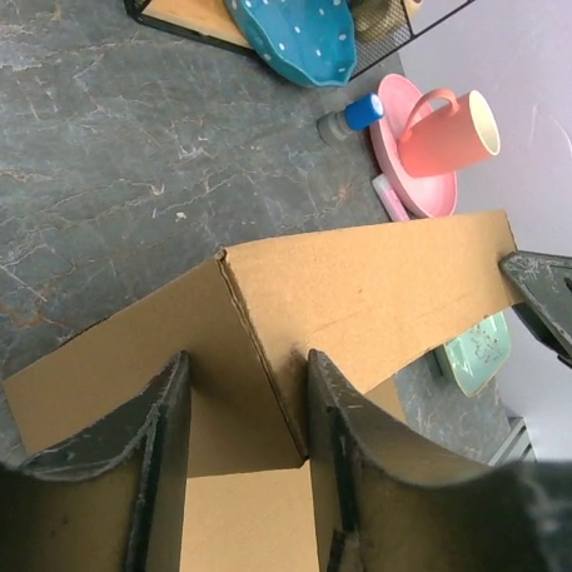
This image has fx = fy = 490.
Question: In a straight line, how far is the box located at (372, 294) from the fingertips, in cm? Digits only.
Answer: 5.7

